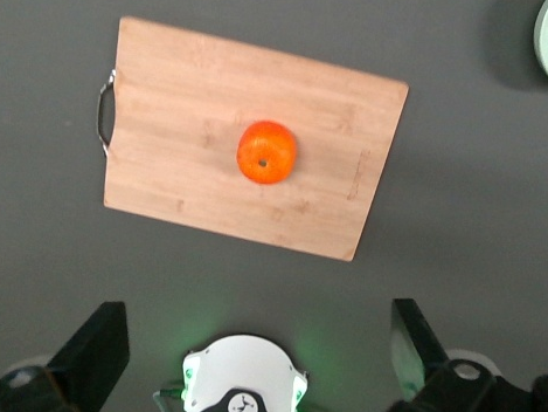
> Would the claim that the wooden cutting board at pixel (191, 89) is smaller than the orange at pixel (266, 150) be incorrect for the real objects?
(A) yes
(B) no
(A)
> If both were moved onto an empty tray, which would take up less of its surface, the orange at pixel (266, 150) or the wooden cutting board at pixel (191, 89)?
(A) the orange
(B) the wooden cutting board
(A)
